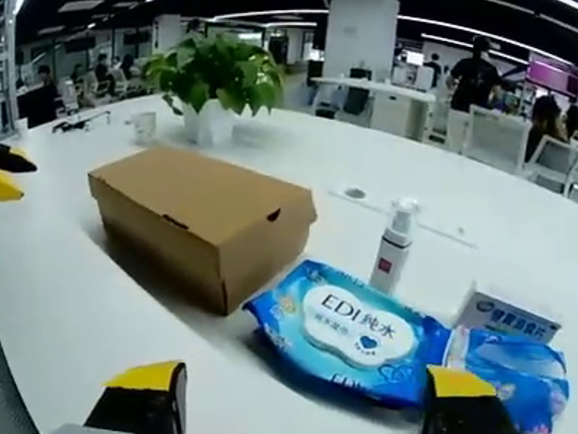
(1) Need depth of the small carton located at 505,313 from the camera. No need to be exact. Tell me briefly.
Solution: The small carton located at 505,313 sits about 25 centimeters away.
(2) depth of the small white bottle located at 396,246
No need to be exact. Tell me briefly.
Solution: The small white bottle located at 396,246 sits about 29 centimeters away.
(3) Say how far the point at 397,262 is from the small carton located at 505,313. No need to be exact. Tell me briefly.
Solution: ~13 centimeters
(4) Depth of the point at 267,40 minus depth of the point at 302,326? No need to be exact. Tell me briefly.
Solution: The point at 267,40 is 520 centimeters farther back.
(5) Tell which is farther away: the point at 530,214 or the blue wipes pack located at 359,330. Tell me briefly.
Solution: The point at 530,214, I'd say.
